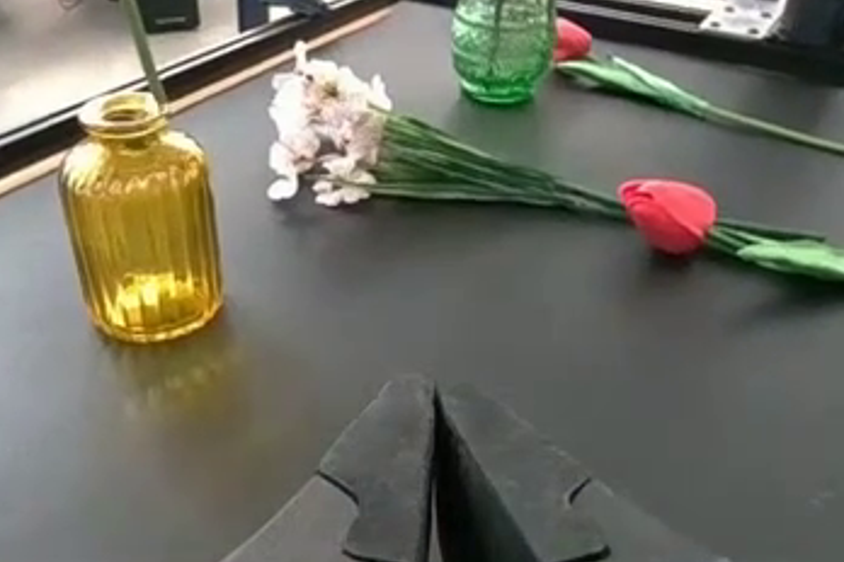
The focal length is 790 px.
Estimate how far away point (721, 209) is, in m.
0.452
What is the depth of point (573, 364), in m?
0.341
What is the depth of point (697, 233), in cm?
39.4
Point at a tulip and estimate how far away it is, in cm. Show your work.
Position in the image: (668, 204)
Opposite edges: (631, 218), (716, 218)
Apparent size = 716 - 631 = 85 px
Physical size ≈ 4.2 cm
Depth = focal length × physical size / apparent size = 790 × 4.2 / 85 = 39.0 cm
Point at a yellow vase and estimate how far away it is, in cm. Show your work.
Position in the image: (134, 168)
Opposite edges: (117, 96), (165, 339)
Apparent size = √((165 - 117)² + (339 - 96)²) = 248 px
Physical size ≈ 10.6 cm
Depth = focal length × physical size / apparent size = 790 × 10.6 / 248 = 33.8 cm
